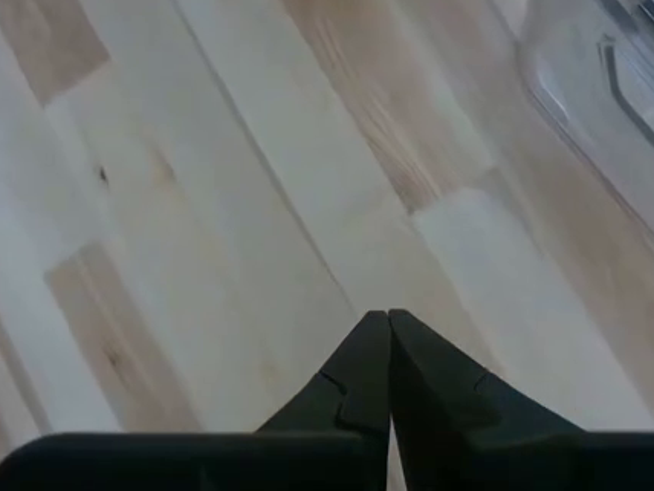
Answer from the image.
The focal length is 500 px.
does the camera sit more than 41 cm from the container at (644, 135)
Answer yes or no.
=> no
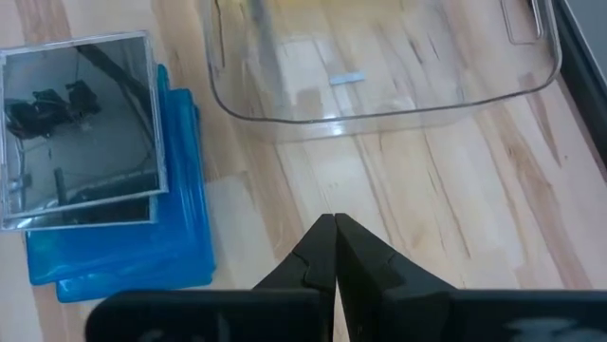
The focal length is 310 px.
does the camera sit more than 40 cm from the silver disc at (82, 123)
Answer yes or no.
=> no
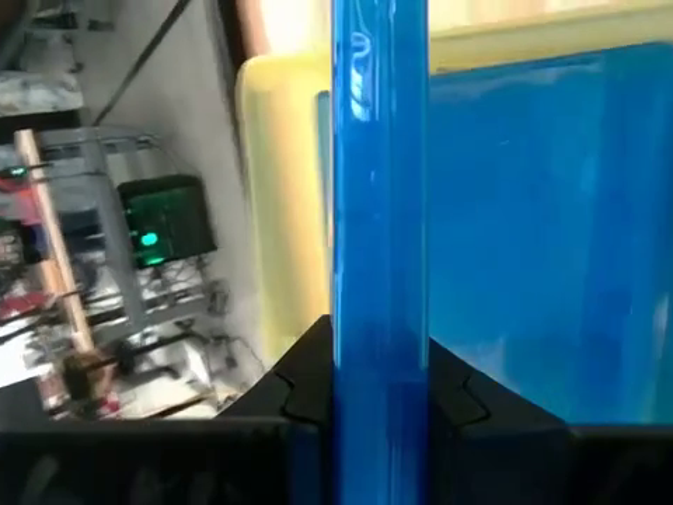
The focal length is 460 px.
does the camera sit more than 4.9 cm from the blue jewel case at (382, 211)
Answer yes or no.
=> yes
